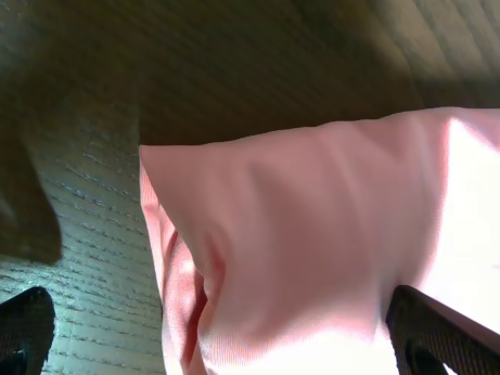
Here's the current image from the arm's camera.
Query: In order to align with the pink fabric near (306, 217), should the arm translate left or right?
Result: right
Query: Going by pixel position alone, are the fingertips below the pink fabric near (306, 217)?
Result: yes
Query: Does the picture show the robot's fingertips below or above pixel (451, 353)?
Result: above
